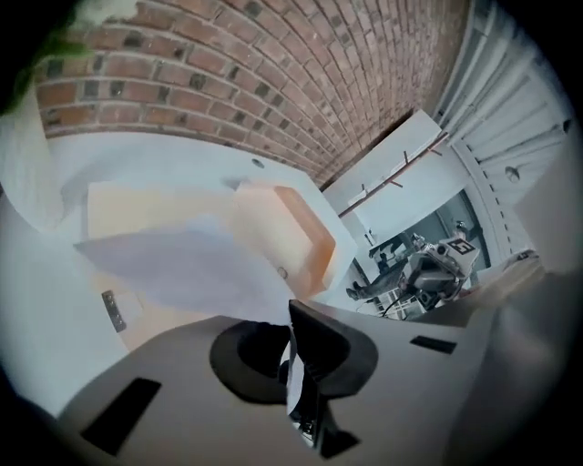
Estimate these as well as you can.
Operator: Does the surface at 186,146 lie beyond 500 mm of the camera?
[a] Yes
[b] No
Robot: b
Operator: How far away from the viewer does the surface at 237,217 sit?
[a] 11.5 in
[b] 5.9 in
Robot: a
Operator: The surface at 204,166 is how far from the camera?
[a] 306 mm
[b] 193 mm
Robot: a
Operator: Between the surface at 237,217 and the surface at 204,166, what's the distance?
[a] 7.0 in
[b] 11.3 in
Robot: a
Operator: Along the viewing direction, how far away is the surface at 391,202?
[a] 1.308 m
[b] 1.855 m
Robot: b
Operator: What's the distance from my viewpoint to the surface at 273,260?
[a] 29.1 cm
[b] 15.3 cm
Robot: a
